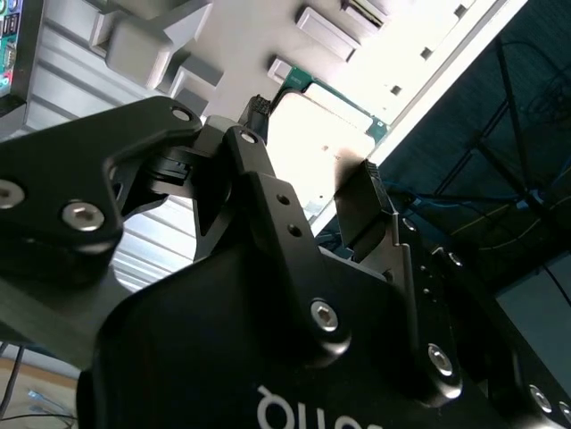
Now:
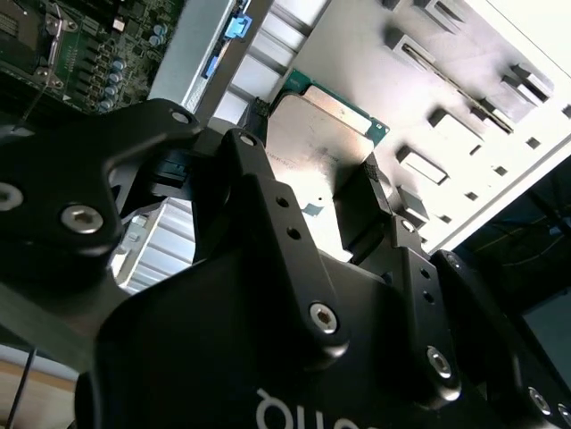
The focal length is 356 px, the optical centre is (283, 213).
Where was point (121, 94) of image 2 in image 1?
out of view
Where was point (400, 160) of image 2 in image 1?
[269, 70]
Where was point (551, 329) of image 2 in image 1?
[524, 311]
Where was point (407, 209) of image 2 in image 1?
hidden
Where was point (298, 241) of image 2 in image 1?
on the gripper
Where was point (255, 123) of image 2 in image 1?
moved
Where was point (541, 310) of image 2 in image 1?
[513, 292]
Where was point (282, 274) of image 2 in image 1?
on the gripper
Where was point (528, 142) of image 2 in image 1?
[420, 51]
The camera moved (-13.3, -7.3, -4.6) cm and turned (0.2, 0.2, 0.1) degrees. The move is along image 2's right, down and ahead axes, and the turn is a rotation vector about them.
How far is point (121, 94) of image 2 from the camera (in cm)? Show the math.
Match in image 1: out of view, so can't triangulate
Estimated depth ≈ 32.6 cm
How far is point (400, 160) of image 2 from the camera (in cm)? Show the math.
Match in image 1: (269, 70)
Lens distortion: small
With the camera's turn undone = (269, 70) rotated by (-0.2, -0.2, -0.1) degrees = (268, 71)
Shift in x = 268 - 400 = -132 px
Pixels from centre = 268 - 283 = -15 px
Depth = (focal length * move right - pixels from centre * move ahead) / shift = (356 * (-13.3) - (-15) * (-4.6)) / (-132) = (-4734.8 - 69) / (-132) = -4803.8 / (-132) = 36.4 cm
